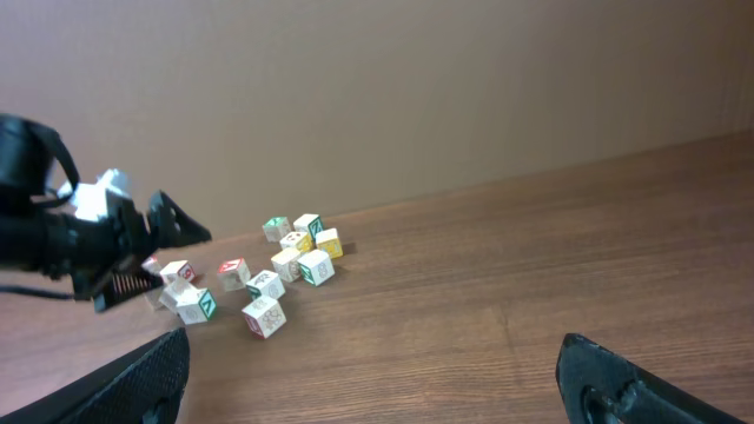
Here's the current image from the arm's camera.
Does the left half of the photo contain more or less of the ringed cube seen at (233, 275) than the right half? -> more
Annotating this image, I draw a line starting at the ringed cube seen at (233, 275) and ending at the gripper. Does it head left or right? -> right
